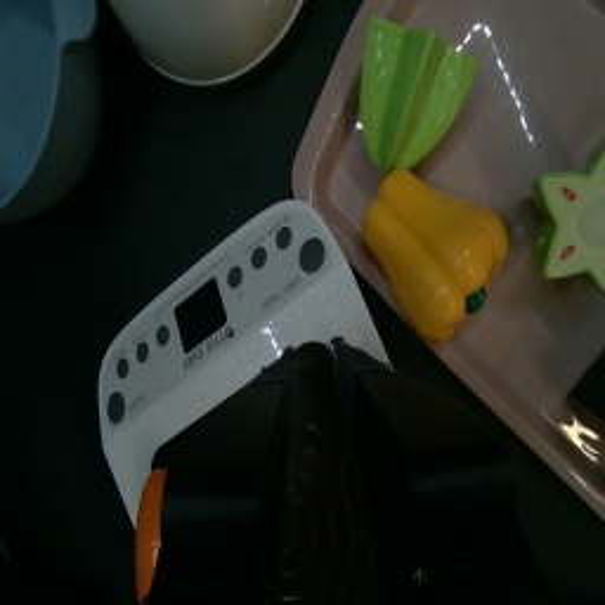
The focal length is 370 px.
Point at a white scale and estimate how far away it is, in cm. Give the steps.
Position in the image: (225, 320)
Edges: (102, 427), (350, 271)
Size in the image = sqrt((350 - 102)**2 + (427 - 271)**2) = 293 px
Real size ~ 14.6 cm
Distance from the camera = focal length * real size / size in the image = 370 * 14.6 / 293 = 18.4 cm
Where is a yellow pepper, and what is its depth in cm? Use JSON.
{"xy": [440, 249], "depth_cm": 15.0}
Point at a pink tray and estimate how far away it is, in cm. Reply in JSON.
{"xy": [506, 358], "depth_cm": 18.5}
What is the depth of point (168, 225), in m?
0.222
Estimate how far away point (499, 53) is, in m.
0.177
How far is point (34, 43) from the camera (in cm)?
23.1
